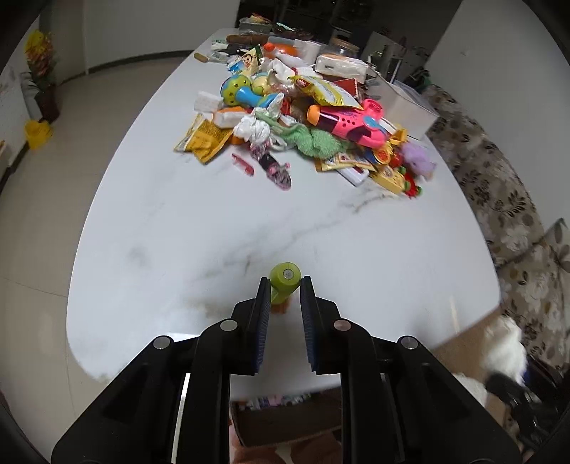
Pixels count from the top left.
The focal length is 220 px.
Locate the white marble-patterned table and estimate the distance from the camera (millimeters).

(x=178, y=221), 226 millimeters

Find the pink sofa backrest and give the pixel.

There isn't a pink sofa backrest in this view.

